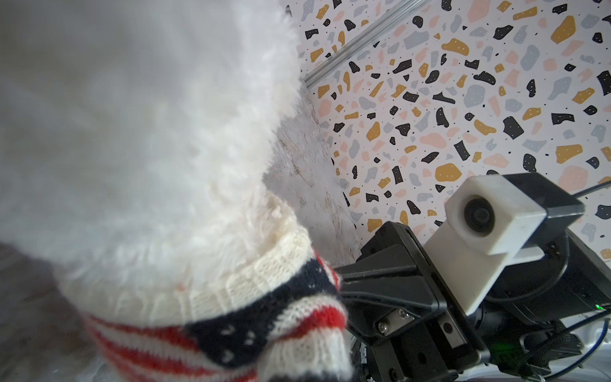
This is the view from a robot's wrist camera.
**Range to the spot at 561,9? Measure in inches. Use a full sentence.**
The z-distance from the camera to the spot at 561,9 is 23.4 inches.

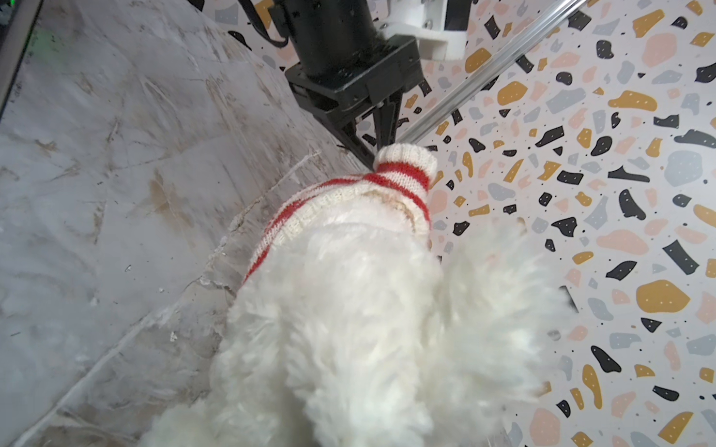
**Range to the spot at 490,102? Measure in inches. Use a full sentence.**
The z-distance from the camera to the spot at 490,102 is 32.4 inches.

